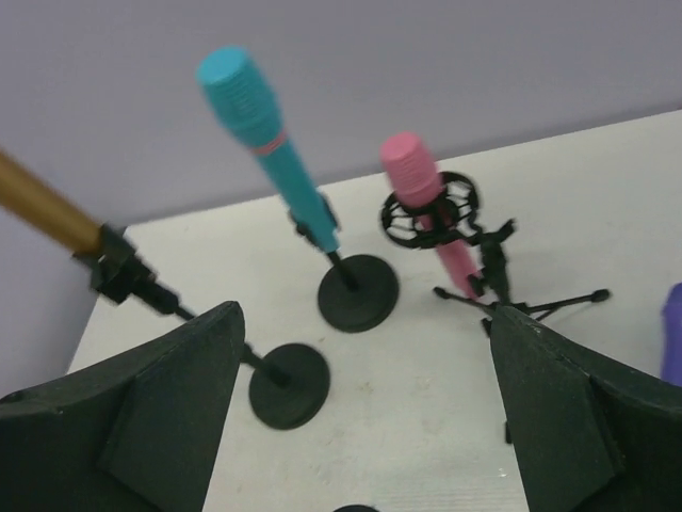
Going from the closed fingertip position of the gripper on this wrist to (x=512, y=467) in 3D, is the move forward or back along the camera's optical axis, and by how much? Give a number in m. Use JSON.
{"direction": "forward", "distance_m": 0.297}

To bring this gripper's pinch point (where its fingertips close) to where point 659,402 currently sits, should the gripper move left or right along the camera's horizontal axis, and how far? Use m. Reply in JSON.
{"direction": "right", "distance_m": 0.040}

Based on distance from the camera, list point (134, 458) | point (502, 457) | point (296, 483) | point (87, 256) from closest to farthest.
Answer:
point (134, 458)
point (87, 256)
point (502, 457)
point (296, 483)

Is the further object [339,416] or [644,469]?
[339,416]

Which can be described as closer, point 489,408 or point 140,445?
point 140,445

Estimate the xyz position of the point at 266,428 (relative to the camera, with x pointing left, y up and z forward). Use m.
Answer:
(0.090, -0.213, 0.580)

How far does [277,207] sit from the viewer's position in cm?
79.9

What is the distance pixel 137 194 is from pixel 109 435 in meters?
0.874

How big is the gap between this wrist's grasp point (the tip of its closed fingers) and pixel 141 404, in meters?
0.077

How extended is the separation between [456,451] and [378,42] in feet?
1.597

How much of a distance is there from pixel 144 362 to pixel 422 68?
58.5cm

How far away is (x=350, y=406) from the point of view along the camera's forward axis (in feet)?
1.807

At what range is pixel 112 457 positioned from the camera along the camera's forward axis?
0.255ft

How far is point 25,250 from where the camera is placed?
0.794 metres

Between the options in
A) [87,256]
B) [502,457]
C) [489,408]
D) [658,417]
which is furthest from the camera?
[489,408]

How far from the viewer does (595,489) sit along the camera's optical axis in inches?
3.00

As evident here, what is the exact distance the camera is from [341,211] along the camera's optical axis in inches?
28.95

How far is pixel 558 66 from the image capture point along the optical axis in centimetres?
56.9

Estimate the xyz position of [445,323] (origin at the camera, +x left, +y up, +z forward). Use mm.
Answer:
(-129, -83, 559)

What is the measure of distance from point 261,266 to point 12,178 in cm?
40.7

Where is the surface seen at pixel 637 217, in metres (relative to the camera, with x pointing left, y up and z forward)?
(-0.361, 0.047, 0.533)

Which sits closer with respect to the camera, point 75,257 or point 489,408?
point 75,257

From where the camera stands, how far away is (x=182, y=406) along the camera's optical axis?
10.5 cm

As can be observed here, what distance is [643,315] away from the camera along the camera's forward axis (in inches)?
18.55

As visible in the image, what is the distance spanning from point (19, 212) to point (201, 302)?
396mm

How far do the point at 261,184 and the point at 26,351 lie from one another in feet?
1.513

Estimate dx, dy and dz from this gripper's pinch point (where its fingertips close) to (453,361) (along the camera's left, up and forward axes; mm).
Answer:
(-123, -104, 381)
